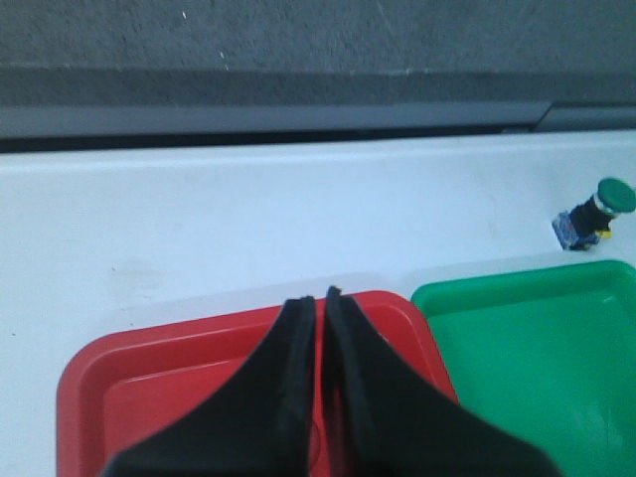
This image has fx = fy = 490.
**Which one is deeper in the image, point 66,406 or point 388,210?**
Point 388,210

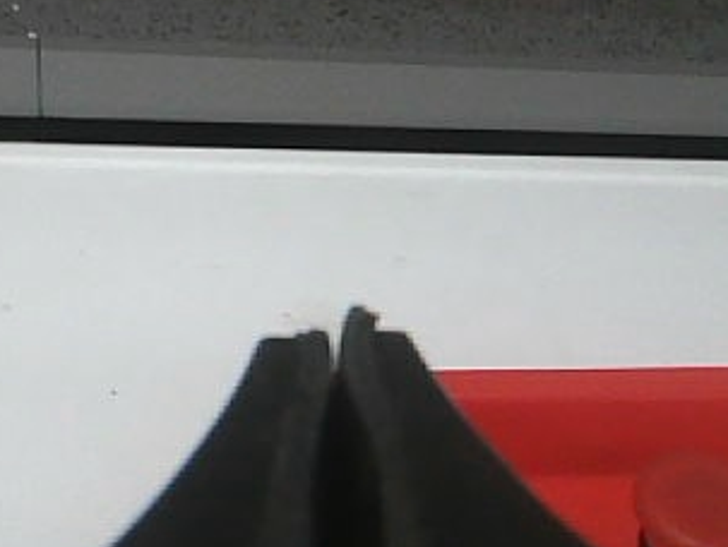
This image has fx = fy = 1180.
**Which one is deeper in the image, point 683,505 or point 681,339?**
Point 681,339

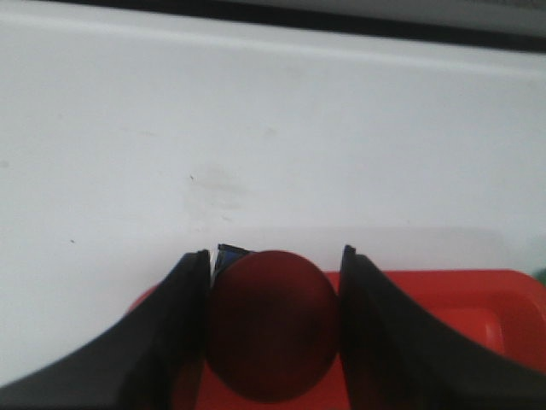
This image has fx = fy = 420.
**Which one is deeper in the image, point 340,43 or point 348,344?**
Point 340,43

